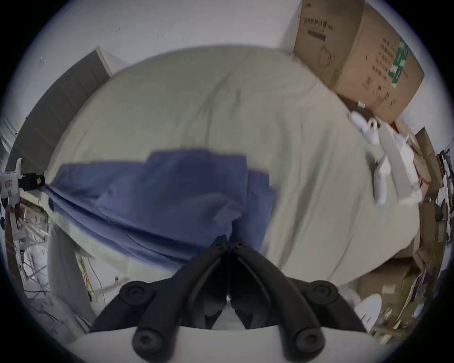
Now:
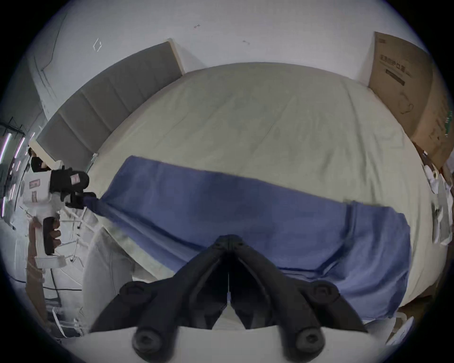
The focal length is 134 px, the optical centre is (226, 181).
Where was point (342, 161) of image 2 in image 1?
[169, 128]
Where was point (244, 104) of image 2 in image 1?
[124, 103]
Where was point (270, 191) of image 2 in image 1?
[110, 167]
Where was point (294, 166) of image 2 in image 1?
[128, 146]
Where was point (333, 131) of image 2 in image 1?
[179, 102]
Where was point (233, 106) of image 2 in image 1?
[118, 107]
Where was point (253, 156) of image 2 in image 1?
[110, 146]
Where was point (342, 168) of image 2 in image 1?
[166, 134]
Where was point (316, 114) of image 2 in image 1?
[173, 92]
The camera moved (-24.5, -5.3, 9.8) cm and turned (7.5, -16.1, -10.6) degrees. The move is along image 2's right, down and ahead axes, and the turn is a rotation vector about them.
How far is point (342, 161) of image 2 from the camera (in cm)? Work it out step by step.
In image 1: (169, 128)
Lens distortion: too large to triangulate
Depth by eye ~ 19.0 cm
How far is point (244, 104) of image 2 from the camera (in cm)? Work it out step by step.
In image 1: (124, 103)
Lens distortion: too large to triangulate
Depth by eye ~ 34.0 cm
